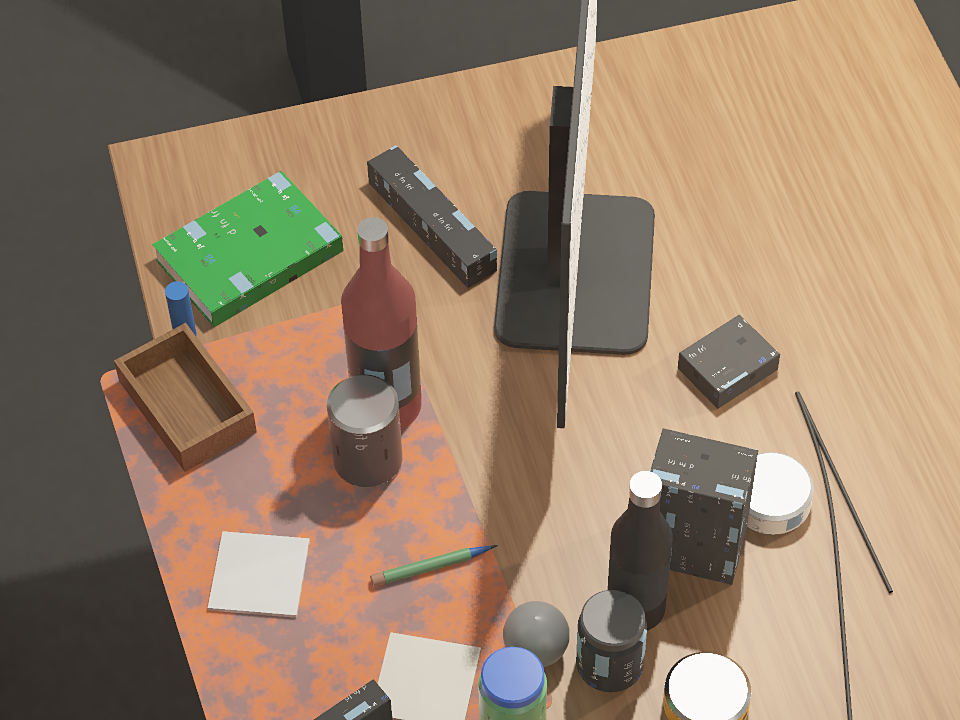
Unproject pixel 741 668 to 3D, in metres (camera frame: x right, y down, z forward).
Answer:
(0.258, 0.304, 2.328)

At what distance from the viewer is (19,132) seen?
3941mm

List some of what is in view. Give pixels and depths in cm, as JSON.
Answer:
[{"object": "tile", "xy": [428, 678], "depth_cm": 235.6}, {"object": "cylinder", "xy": [179, 305], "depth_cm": 254.9}]

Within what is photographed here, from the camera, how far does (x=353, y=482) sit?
2486mm

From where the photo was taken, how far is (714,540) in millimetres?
2360

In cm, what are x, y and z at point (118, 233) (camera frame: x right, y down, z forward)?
(-58.4, -20.4, 381.3)

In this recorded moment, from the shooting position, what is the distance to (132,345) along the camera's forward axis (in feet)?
12.080

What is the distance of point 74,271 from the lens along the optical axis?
3.769 meters

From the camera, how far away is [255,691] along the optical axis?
2.355 m

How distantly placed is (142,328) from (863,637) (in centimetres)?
163.9

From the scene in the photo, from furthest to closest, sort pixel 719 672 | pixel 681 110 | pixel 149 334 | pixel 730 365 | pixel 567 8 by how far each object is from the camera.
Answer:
1. pixel 567 8
2. pixel 149 334
3. pixel 681 110
4. pixel 730 365
5. pixel 719 672

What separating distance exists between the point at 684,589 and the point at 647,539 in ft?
0.576

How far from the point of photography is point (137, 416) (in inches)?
100.42

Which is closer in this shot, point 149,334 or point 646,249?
point 646,249

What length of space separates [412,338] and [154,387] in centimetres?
32.2

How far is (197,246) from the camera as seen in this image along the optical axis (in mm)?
2651

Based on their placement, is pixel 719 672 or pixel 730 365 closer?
pixel 719 672

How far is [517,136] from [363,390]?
0.482m
